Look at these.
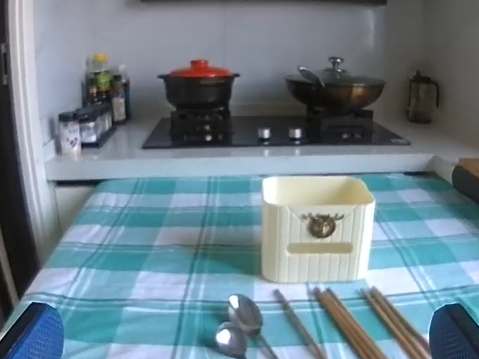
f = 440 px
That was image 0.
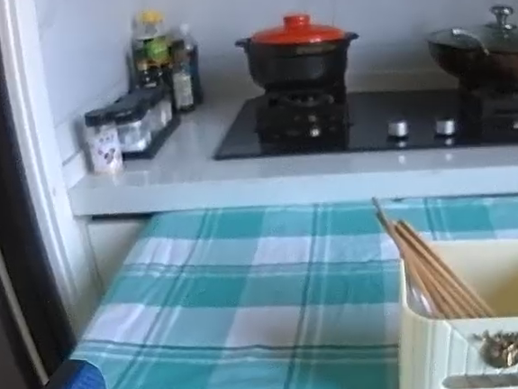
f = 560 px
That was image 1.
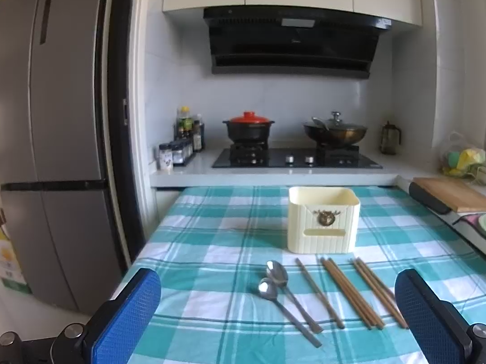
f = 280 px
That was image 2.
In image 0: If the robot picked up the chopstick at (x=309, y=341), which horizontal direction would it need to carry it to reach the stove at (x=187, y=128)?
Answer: Left
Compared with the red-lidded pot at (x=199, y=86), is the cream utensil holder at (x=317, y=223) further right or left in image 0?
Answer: Right
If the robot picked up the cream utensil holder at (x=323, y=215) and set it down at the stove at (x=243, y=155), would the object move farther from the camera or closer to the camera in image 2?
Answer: Farther
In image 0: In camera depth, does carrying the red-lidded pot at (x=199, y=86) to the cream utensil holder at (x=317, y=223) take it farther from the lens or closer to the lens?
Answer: Closer
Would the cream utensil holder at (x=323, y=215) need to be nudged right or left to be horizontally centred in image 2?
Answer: Left
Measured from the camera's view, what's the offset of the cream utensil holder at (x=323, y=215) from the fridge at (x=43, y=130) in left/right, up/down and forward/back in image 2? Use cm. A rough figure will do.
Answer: Right: 114 cm / down: 33 cm / back: 28 cm
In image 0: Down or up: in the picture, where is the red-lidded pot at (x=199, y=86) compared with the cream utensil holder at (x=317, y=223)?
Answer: Up
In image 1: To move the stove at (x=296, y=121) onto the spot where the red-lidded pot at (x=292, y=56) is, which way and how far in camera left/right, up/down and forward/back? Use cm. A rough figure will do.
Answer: Left: 1 cm / up: 12 cm / back: 5 cm
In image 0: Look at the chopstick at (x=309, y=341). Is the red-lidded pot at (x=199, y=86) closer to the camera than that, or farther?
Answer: Farther
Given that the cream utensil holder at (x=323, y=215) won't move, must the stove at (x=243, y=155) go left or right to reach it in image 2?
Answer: Right
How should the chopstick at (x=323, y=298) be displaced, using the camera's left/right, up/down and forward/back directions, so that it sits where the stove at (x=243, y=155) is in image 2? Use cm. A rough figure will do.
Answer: Left: 25 cm / up: 37 cm / forward: 82 cm
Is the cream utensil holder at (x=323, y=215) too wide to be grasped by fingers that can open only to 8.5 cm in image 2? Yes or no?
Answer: Yes
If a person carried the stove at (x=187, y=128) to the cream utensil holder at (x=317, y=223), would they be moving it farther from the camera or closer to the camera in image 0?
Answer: Closer
